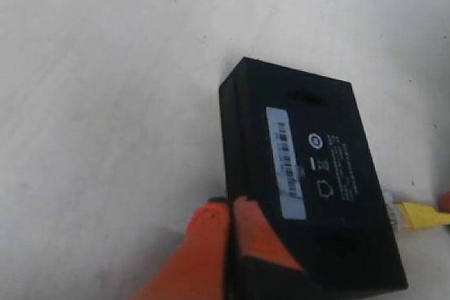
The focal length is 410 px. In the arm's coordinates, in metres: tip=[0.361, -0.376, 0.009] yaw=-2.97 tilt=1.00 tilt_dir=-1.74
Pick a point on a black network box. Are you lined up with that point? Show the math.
Black network box: pixel (298, 156)
Going straight down, the gripper lands at: (204, 244)
Offset right in the image ~ 0.023 m
Offset up in the image ~ 0.026 m
Image right, in the arm's axes = (cos(yaw), sin(yaw)) = (cos(-2.97), sin(-2.97)) = (-0.985, -0.171)
Image up, in the arm's axes = (-sin(yaw), cos(yaw)) = (0.171, -0.985)
Move = offset right * image right + offset up * image up = 0.023 * (-0.985, -0.171) + 0.026 * (0.171, -0.985) = (-0.018, -0.030) m
Target = tip + move = (0.361, -0.376) + (-0.018, -0.030) = (0.343, -0.406) m
Length of the move = sqrt((-0.018)**2 + (-0.030)**2) = 0.035 m
Lined up (within 0.02 m)? 0.035 >= 0.02, so no
